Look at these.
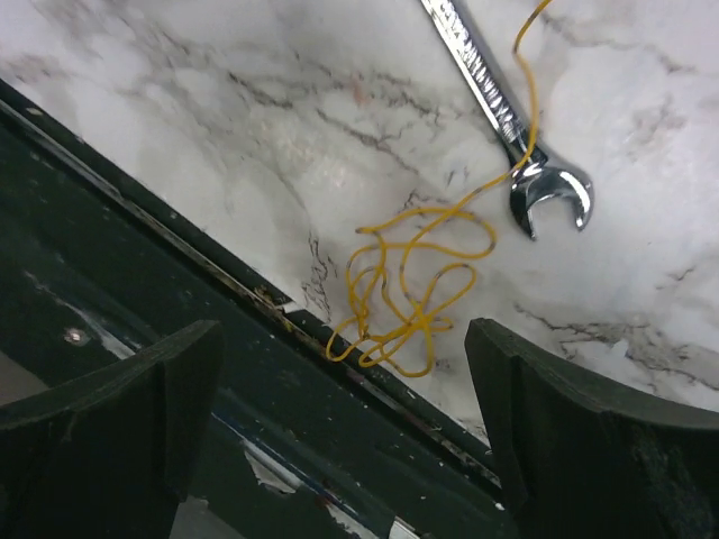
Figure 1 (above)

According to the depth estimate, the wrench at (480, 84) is 16 cm from the camera.
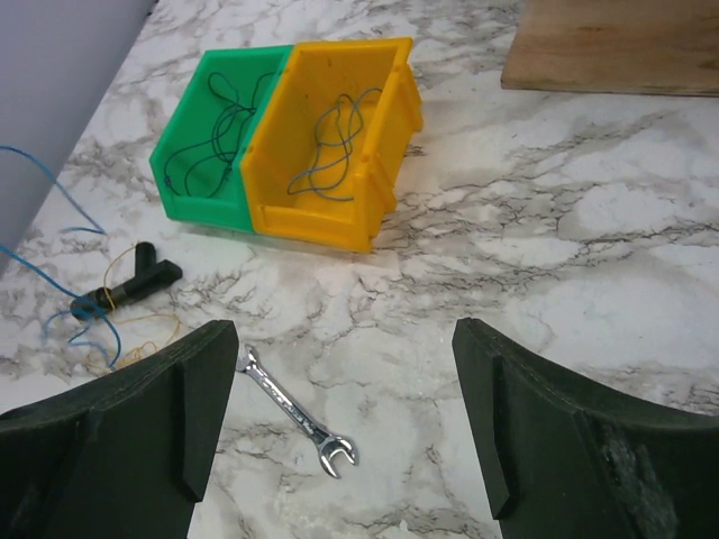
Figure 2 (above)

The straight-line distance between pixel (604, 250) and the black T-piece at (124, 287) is 45 cm.
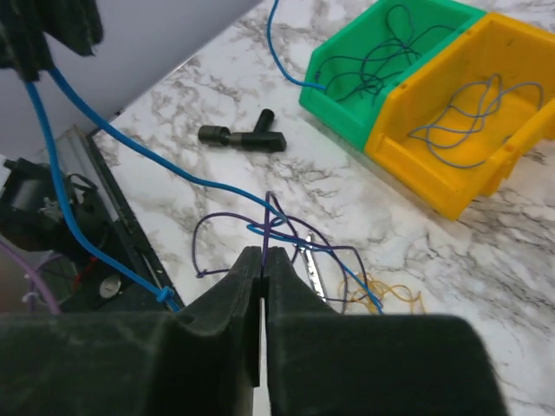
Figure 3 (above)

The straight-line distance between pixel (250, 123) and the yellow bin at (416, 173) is 26 cm.
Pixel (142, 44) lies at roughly 62 cm from the camera.
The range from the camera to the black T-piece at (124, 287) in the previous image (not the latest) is 46 cm.
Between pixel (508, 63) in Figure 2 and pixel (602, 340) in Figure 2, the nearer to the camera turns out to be pixel (602, 340) in Figure 2.
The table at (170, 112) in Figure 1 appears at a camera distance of 19 cm.
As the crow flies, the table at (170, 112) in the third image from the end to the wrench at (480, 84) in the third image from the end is 13 cm.
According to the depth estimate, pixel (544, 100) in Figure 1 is 16 cm from the camera.
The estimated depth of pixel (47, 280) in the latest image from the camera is 47 cm.
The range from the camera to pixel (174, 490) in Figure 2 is 10 cm.
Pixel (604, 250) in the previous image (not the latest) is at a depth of 32 cm.
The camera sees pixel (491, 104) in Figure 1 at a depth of 16 cm.
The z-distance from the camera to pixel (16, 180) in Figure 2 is 64 cm.
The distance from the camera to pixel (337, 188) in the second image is 43 cm.
